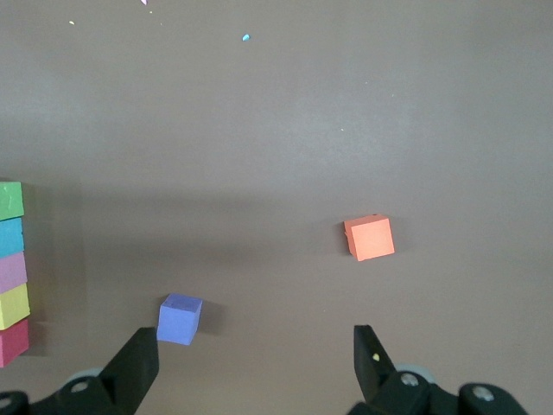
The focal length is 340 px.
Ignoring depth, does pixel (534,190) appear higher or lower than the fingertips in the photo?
higher

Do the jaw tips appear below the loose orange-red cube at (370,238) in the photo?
yes

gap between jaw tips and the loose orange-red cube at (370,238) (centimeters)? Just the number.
40.4

